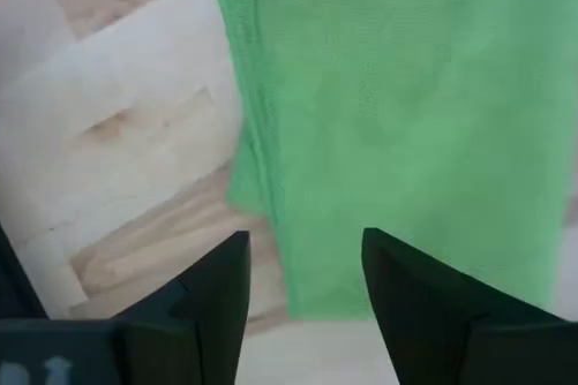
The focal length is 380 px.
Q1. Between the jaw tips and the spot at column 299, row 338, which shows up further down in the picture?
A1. The spot at column 299, row 338 is further down in the picture.

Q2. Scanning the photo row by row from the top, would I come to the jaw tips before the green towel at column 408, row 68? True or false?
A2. False.

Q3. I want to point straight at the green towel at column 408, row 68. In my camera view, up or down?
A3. Nudge it up.

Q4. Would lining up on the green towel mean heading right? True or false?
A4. True

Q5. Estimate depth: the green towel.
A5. 6.9 inches, roughly.

